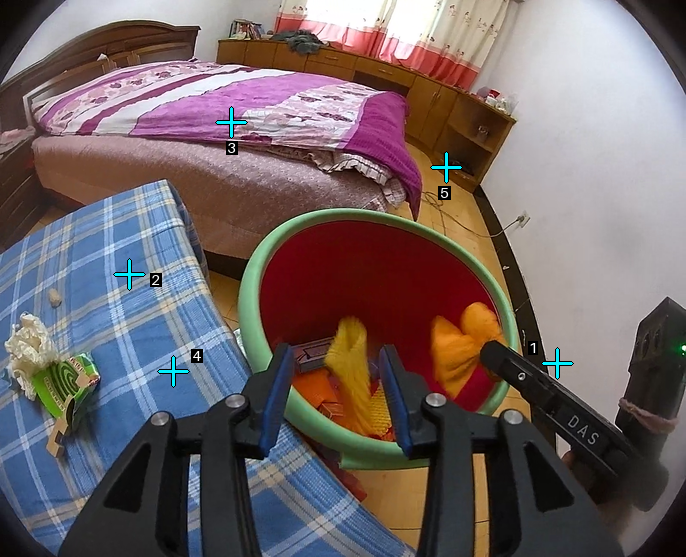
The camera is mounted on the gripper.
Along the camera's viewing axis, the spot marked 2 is 19 centimeters out.
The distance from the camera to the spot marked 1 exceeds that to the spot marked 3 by 23 centimeters.
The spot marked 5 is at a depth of 205 centimeters.
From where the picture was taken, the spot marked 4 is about 15 centimeters away.
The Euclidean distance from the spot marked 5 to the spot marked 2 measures 241 centimeters.
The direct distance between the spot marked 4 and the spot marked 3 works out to 65 centimeters.
